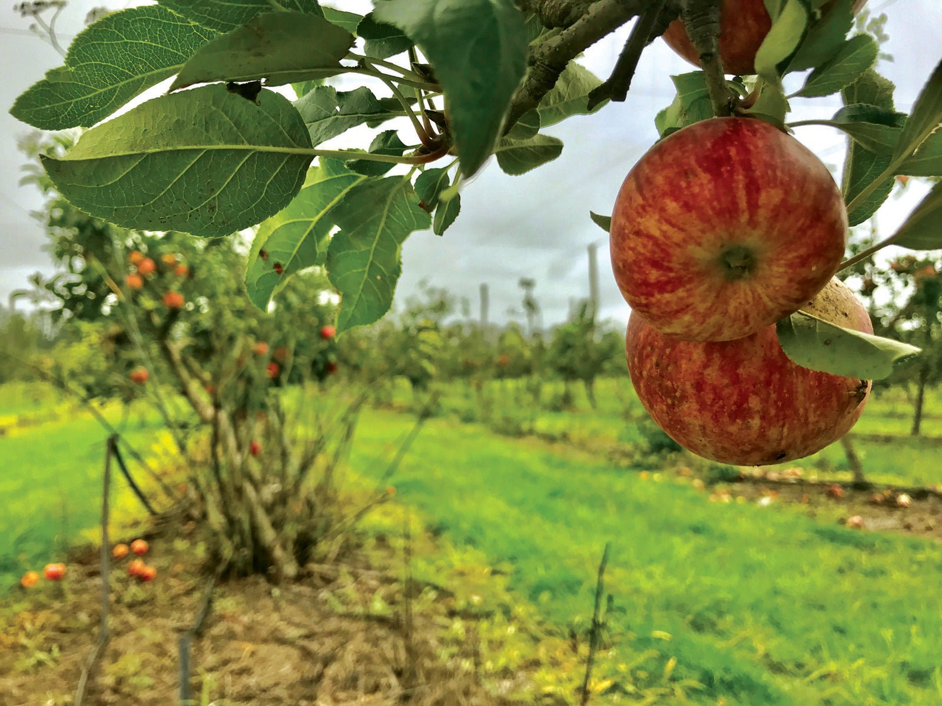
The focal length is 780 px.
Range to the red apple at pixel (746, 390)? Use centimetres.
24.5

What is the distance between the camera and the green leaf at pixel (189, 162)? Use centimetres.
22.3

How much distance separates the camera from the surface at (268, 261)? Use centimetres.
29.4

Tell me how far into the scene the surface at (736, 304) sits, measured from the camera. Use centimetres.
22.0

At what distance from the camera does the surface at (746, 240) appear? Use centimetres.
21.3

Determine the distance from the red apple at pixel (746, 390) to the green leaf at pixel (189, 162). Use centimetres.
18.1

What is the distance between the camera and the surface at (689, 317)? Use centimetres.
22.5

